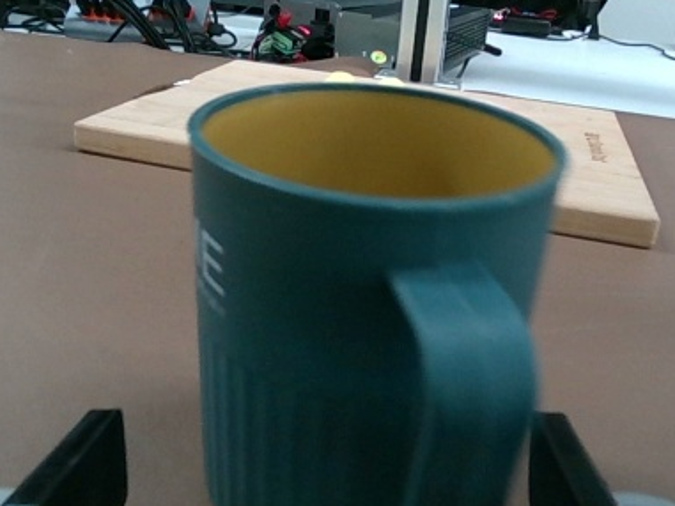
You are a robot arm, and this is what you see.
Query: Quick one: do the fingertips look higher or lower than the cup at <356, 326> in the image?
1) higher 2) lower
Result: 2
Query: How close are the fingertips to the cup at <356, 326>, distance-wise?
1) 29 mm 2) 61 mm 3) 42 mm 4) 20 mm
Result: 2
